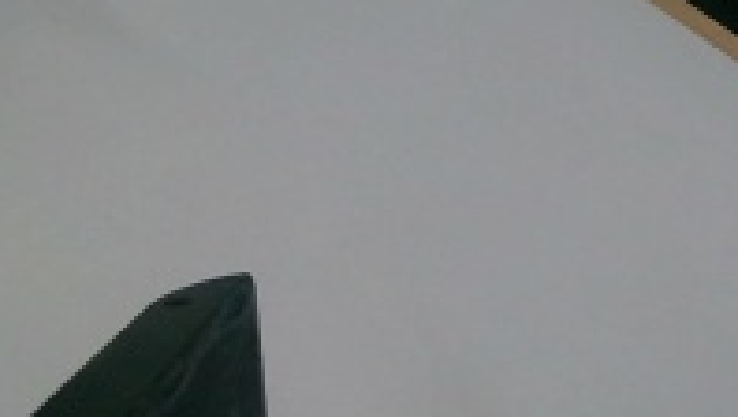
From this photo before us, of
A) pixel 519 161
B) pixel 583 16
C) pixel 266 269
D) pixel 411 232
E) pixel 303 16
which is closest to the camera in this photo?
pixel 266 269

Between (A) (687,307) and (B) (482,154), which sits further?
(B) (482,154)

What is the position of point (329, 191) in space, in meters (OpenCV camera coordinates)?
(-0.011, -0.005, 0.263)

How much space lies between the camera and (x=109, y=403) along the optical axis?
0.070 meters

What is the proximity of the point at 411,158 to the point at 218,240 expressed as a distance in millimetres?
84

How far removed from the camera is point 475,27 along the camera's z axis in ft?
1.260

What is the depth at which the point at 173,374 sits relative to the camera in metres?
0.076

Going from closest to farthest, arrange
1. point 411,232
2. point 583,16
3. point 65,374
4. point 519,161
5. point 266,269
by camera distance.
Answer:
point 65,374 < point 266,269 < point 411,232 < point 519,161 < point 583,16

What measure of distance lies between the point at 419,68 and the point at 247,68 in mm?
73

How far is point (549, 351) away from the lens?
0.756ft

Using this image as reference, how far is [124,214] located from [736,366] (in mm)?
191

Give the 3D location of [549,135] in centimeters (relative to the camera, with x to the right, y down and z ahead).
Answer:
(7.4, -2.9, 32.6)

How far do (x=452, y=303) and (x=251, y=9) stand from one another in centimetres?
16.6

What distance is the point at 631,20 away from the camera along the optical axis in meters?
0.447

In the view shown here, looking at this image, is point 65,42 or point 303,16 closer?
point 65,42

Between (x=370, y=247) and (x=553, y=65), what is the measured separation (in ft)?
0.571

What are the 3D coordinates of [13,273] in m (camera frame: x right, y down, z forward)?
(-0.085, 0.016, 0.209)

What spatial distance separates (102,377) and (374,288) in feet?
0.527

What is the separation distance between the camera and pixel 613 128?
34.6 cm

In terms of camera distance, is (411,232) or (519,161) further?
(519,161)

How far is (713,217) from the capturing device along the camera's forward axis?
0.310 meters

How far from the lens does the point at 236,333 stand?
8.8cm

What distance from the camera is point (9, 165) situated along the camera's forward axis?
0.782 feet
